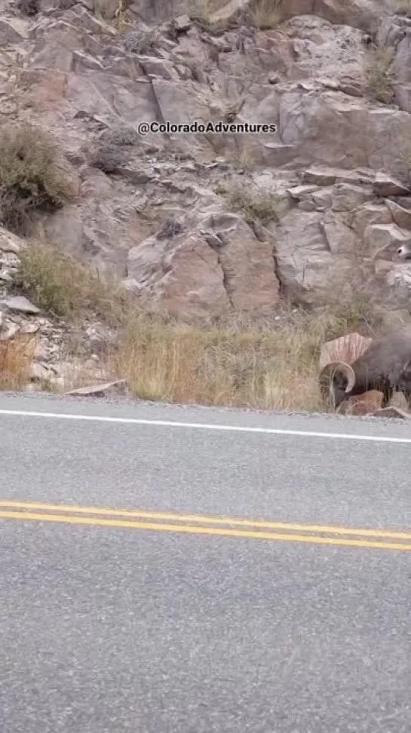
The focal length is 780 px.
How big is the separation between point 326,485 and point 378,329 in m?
8.19

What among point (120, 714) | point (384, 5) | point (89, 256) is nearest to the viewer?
point (120, 714)

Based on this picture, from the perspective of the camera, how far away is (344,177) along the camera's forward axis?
56.3 ft

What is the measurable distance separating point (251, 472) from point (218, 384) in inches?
161

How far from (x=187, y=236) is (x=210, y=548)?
1198 centimetres

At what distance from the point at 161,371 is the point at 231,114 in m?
10.8

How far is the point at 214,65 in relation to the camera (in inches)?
767

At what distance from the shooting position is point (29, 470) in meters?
5.65

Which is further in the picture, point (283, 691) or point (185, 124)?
point (185, 124)

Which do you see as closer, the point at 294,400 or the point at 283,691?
the point at 283,691

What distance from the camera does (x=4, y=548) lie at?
14.1 feet

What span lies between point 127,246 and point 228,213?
2.37 meters

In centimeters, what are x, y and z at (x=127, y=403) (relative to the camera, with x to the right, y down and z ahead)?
(-85, 40, 843)

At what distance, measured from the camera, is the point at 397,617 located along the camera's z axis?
3666 millimetres

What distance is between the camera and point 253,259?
15844 mm

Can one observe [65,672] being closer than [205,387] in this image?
Yes

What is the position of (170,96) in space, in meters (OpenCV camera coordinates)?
(-0.85, -6.45, 18.52)

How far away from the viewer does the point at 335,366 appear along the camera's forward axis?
9820mm

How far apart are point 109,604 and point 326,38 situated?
62.0ft

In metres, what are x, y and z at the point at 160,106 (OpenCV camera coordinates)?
(-1.08, -6.21, 18.55)

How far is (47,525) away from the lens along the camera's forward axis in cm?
461

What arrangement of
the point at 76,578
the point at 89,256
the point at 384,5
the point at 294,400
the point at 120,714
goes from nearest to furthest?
the point at 120,714 → the point at 76,578 → the point at 294,400 → the point at 89,256 → the point at 384,5

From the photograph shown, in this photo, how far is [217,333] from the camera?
13617 millimetres
